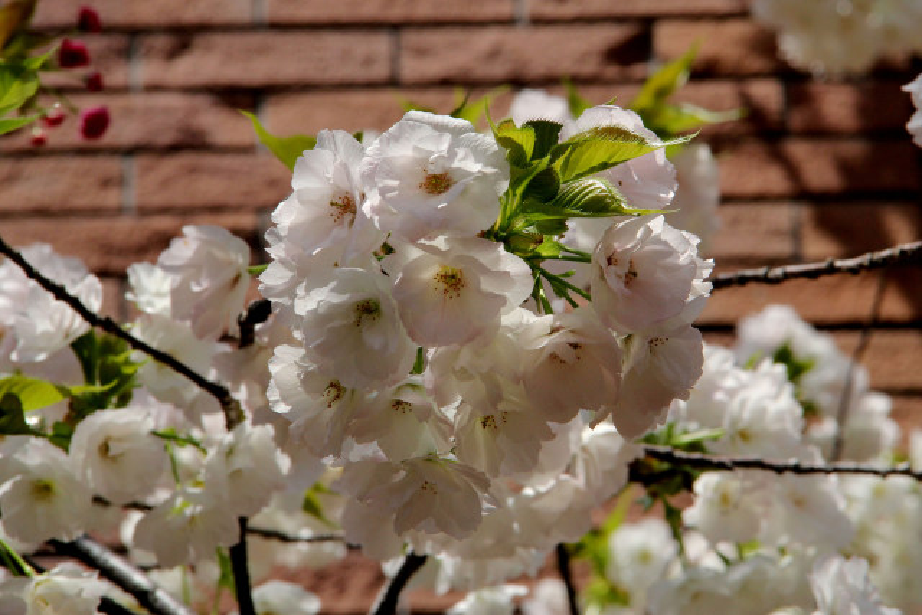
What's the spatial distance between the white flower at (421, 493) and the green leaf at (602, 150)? Close to 13.7 cm.
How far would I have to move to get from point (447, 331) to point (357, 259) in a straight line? It's about 4.1 cm.
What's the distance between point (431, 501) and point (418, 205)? Around 11.3 cm.
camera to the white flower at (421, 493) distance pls The depth is 53.8 cm.
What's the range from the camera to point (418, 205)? That's 48.5 cm.
